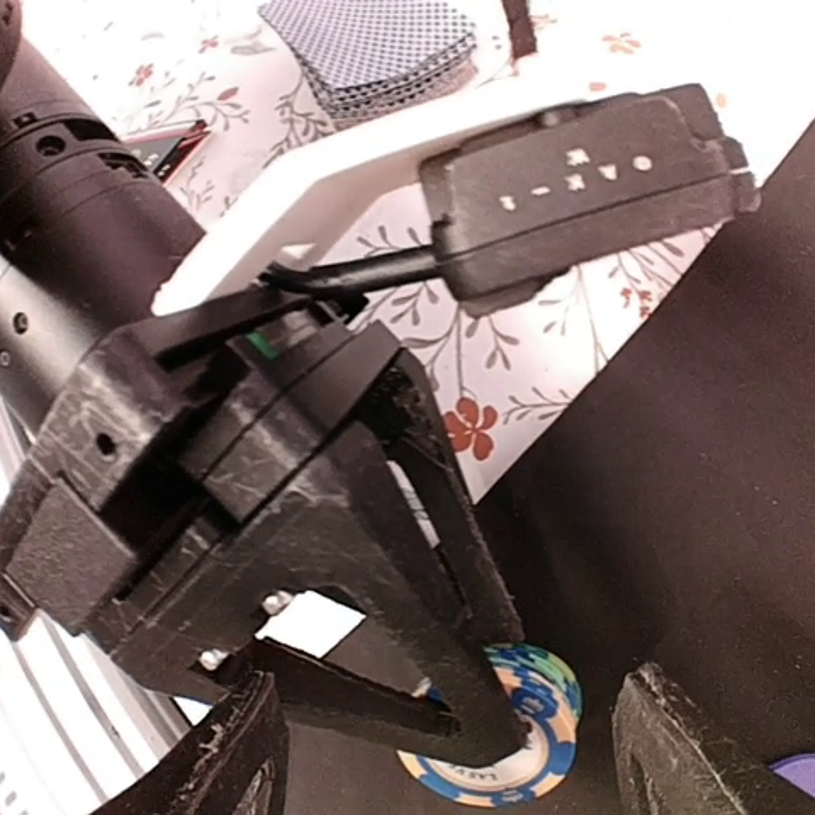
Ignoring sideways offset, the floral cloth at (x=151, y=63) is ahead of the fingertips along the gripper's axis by 25.9 centimetres.
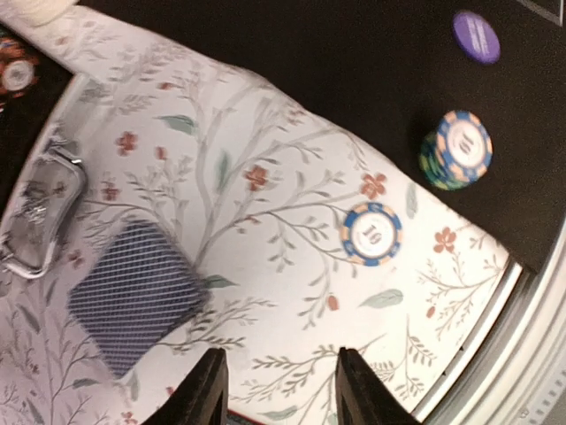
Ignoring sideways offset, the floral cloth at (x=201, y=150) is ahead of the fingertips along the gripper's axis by 12.2 centimetres.
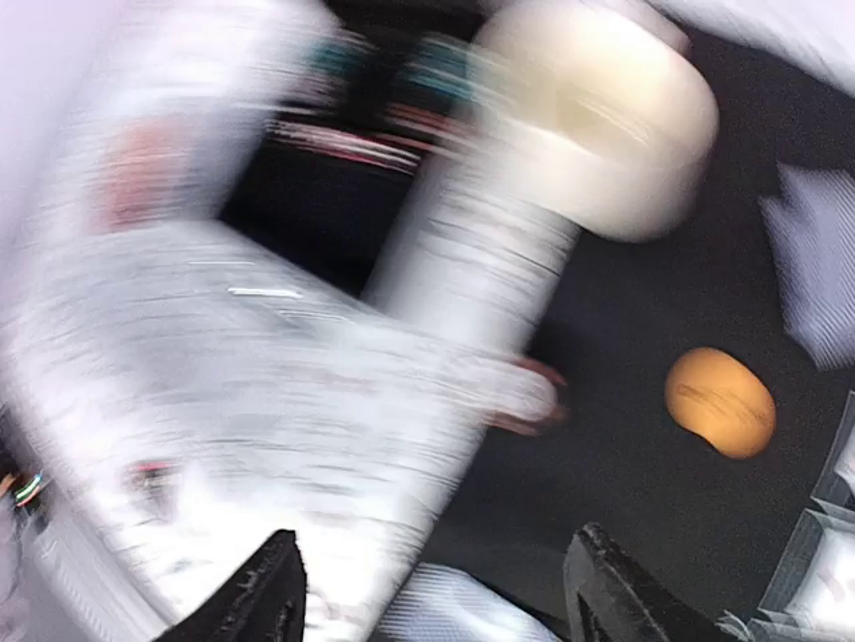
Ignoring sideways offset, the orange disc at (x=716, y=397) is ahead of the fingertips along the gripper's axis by 12.1 centimetres.
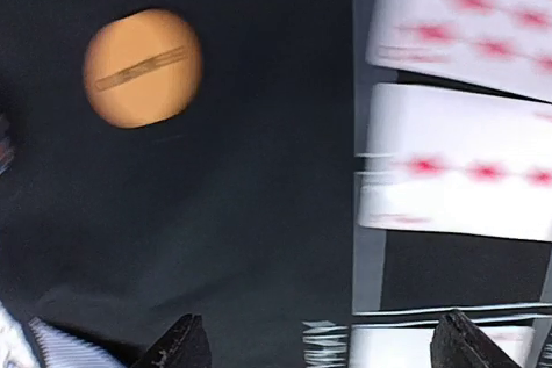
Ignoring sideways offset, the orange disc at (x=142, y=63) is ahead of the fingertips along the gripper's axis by 9.6 centimetres.
